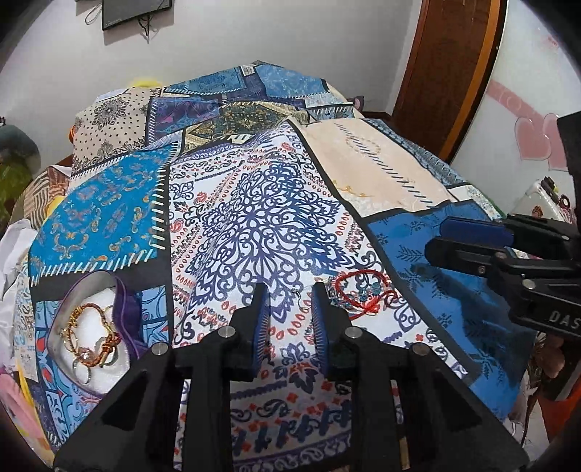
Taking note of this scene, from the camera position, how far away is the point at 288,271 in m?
0.14

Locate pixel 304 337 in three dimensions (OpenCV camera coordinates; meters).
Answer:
(0.007, 0.056, 0.111)

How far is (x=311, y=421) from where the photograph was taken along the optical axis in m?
0.08

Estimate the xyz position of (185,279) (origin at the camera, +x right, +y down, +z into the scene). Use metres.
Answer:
(-0.087, 0.037, 0.165)

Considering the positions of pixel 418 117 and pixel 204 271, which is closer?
pixel 204 271

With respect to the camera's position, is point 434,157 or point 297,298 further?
point 434,157

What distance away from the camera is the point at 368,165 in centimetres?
25.7

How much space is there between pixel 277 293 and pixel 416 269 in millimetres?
96

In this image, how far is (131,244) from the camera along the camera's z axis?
18.0cm

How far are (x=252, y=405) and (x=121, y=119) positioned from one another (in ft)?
1.93

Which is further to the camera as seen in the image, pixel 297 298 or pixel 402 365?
pixel 297 298

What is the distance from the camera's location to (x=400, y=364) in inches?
2.38

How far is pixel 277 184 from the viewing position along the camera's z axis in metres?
0.18

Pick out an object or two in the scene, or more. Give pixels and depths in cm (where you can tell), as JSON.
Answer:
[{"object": "patterned bedspread", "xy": [254, 217], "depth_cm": 15.7}, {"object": "open purple jewelry box", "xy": [90, 326]}, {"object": "small thin metal ring", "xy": [303, 303]}, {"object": "wooden door", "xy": [450, 73]}]

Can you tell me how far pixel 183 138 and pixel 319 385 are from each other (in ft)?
1.32

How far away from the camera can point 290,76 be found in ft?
1.92

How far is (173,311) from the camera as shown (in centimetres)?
14.8

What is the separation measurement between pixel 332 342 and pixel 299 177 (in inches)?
5.85
